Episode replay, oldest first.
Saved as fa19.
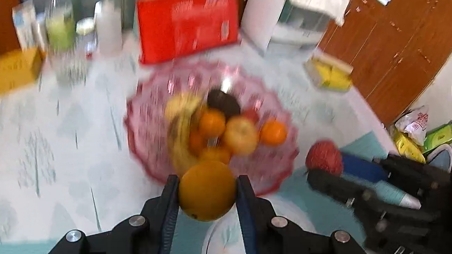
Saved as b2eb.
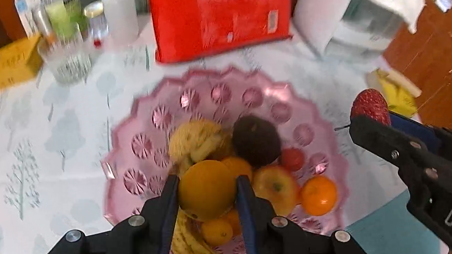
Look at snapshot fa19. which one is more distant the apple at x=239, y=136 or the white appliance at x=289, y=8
The white appliance is further.
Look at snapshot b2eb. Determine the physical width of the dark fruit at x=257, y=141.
Probably around 0.055 m.
